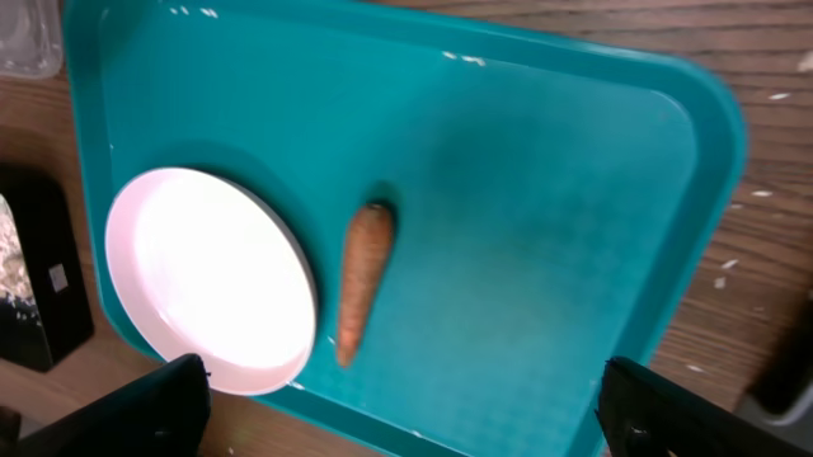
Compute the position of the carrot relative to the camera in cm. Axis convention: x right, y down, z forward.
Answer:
(-1.8, 0.1, 24.6)
